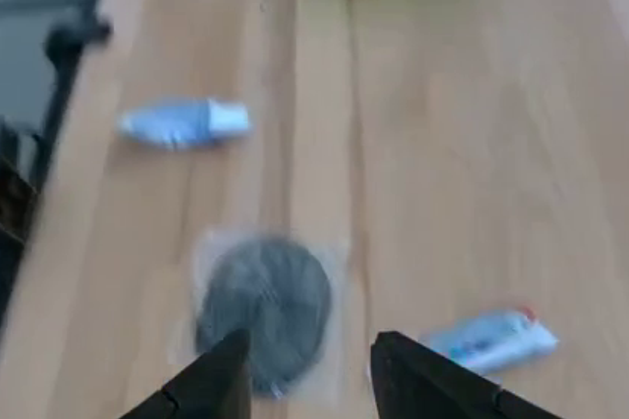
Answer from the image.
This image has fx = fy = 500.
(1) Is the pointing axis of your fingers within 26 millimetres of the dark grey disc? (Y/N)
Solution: N
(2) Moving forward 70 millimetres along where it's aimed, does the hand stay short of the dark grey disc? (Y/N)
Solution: Y
